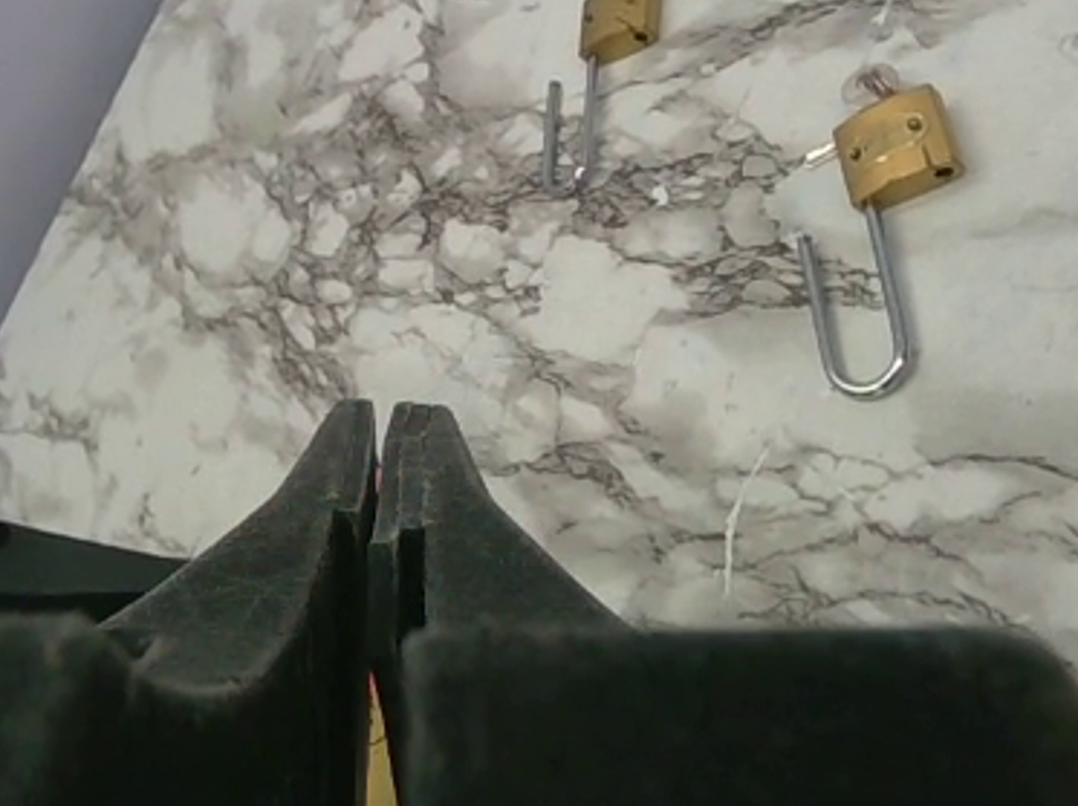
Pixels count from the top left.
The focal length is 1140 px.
How wide is the padlock at (x=894, y=148), for grasping purposes? Spell it out.
three centimetres

Give me the depth of the padlock at (x=894, y=148). Spell it out.
thirty-one centimetres

